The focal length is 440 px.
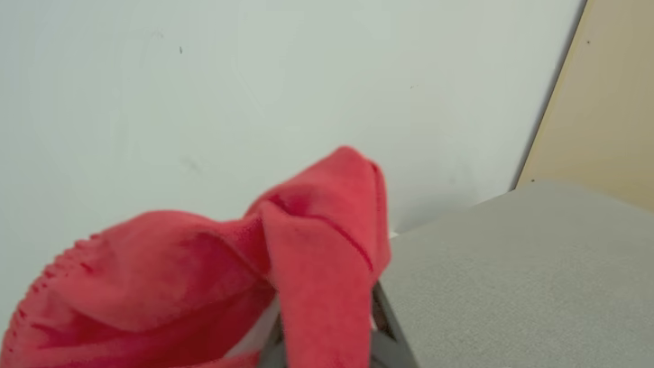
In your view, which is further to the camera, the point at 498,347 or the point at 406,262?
the point at 406,262

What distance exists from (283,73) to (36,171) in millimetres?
390

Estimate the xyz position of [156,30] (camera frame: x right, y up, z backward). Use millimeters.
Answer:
(-214, 193, -576)

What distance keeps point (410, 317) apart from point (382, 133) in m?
0.523

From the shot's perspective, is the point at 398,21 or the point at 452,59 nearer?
the point at 398,21

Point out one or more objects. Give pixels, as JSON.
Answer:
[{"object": "clothing", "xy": [133, 320]}]

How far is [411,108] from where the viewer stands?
1.039 m

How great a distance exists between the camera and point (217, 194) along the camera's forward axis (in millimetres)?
726

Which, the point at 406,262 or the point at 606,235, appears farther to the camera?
the point at 606,235

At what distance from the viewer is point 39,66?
49.3cm

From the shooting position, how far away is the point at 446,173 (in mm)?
1287

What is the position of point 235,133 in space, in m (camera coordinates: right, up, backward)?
(-0.144, 0.080, -0.711)

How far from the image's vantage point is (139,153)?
60.6cm

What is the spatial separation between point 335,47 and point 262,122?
19.3cm

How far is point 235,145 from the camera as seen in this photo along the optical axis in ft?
2.359

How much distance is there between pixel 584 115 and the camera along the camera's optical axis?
1305mm

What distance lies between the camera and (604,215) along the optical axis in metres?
0.846

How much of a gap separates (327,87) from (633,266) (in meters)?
0.617
